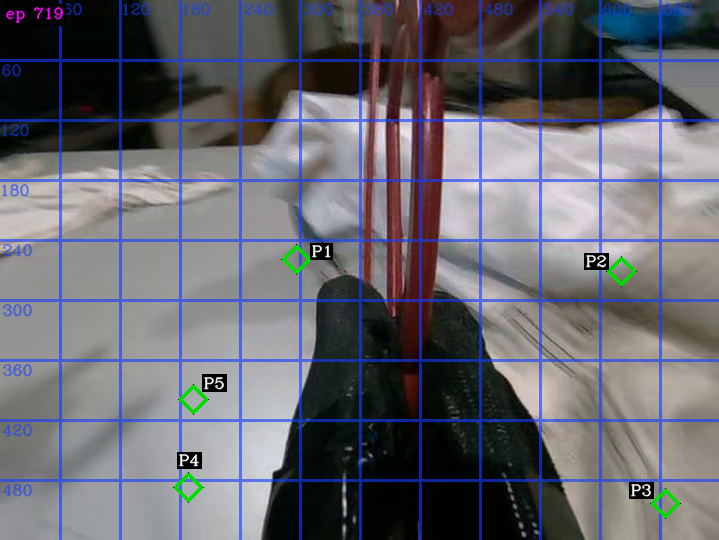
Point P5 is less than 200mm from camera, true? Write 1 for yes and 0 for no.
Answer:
0
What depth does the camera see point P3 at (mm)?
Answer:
150mm
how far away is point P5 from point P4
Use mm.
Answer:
63mm
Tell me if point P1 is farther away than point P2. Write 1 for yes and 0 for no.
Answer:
1
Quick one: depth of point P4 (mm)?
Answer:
227mm
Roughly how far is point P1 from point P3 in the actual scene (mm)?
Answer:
325mm
